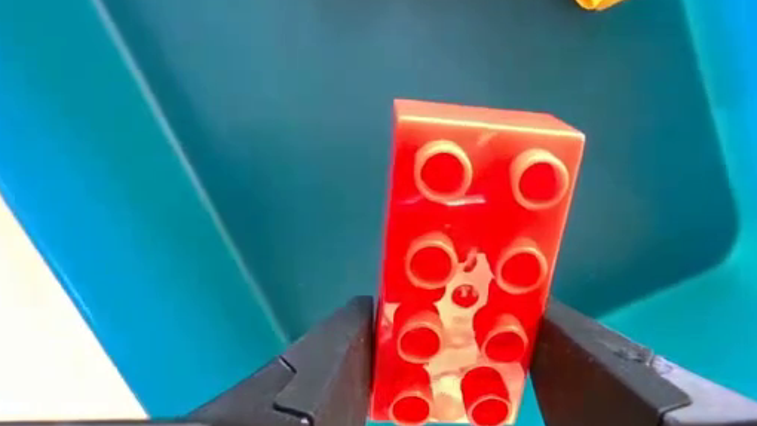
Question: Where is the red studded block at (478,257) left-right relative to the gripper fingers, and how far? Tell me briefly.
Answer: Approximately 0.1 cm to the right.

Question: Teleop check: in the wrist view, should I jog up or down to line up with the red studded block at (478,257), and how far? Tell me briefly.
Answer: About 2.2 cm up.

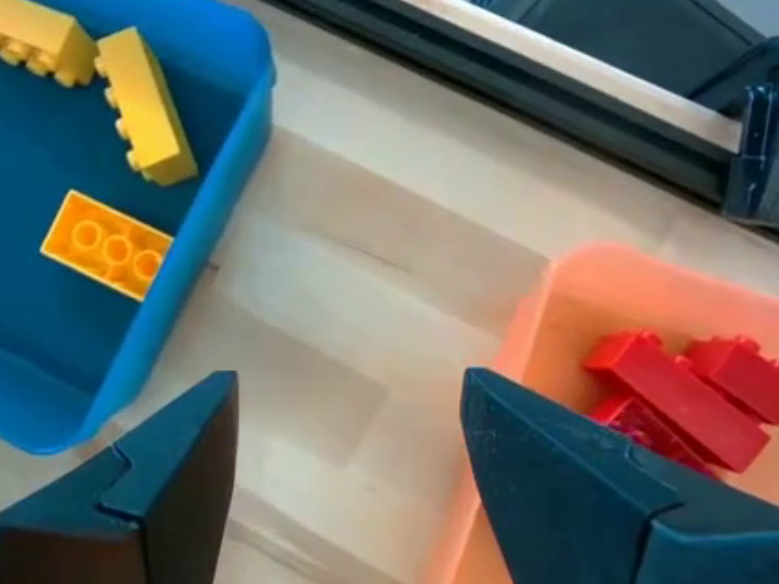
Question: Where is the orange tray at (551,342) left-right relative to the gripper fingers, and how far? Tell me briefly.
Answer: Approximately 9.9 cm to the right.

